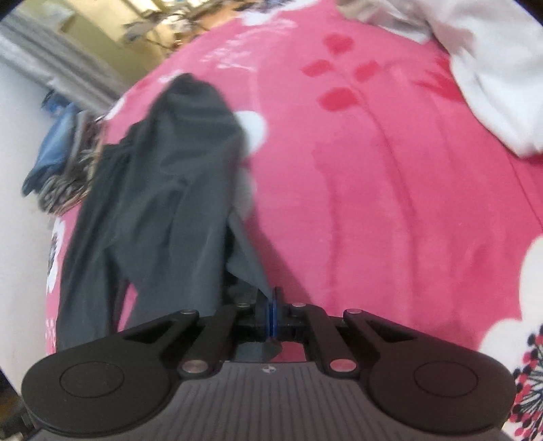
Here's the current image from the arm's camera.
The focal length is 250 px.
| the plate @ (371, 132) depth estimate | No plate in view. |
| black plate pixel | Not in this picture. |
